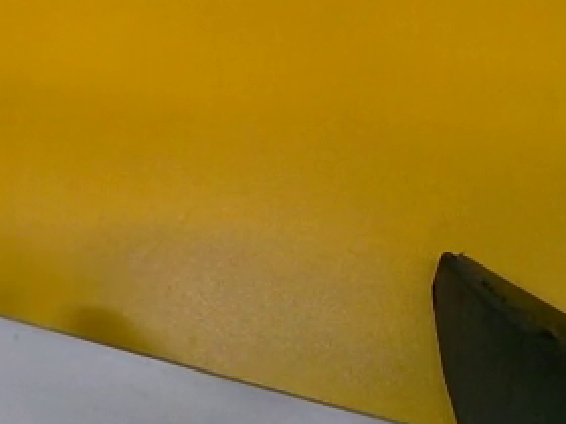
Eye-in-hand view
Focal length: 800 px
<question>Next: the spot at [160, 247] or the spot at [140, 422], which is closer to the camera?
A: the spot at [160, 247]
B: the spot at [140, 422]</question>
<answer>A</answer>
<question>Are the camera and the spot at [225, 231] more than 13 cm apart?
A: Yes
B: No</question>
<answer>A</answer>
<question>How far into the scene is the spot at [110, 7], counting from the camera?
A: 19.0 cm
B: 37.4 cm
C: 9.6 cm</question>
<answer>A</answer>
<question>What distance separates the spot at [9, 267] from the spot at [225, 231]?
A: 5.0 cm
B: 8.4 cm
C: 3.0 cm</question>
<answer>A</answer>
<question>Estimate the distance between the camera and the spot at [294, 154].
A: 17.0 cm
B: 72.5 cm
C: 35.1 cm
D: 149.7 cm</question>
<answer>A</answer>
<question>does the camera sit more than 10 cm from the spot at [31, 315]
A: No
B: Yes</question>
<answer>B</answer>
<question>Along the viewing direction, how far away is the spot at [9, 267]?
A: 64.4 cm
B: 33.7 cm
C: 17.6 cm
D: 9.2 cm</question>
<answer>C</answer>
